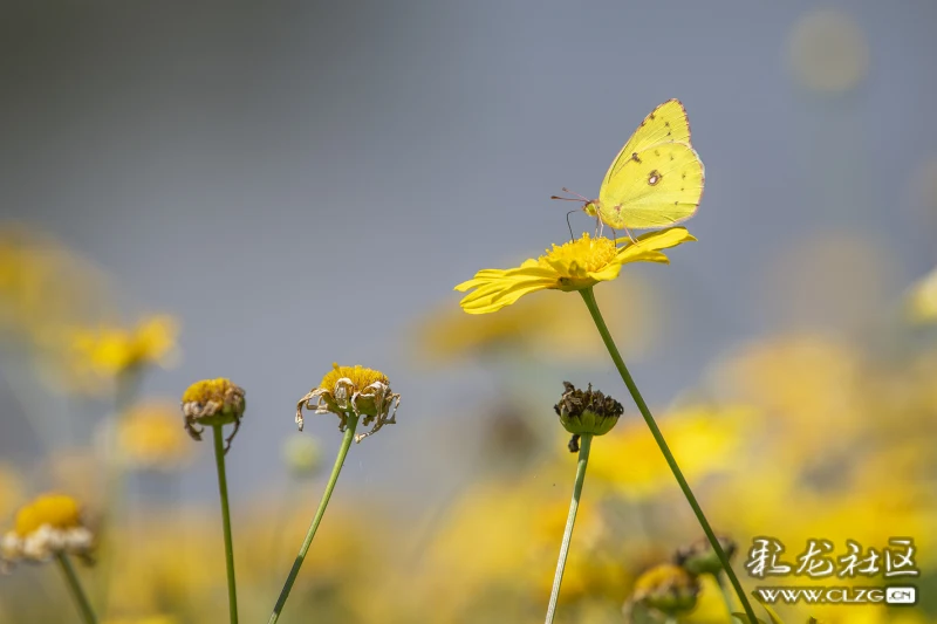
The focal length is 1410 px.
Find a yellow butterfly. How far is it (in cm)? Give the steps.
Position in the image: (651, 175)
Endpoints: (619, 227), (685, 110)
Apparent span = sqrt((685 - 619)**2 + (227 - 110)**2) = 134 px
Physical span ~ 2.9 cm
Depth = focal length * physical span / apparent span = 1410 * 2.9 / 134 = 30.5 cm
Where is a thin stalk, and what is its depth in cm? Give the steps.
Position in the image: (115, 482)
Endpoints: (101, 609), (127, 368)
Apparent span = sqrt((127 - 101)**2 + (609 - 368)**2) = 242 px
Physical span ~ 6.3 cm
Depth = focal length * physical span / apparent span = 1410 * 6.3 / 242 = 36.7 cm
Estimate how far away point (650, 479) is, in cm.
33.6
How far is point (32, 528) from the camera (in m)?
0.275
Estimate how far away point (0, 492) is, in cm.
52.5
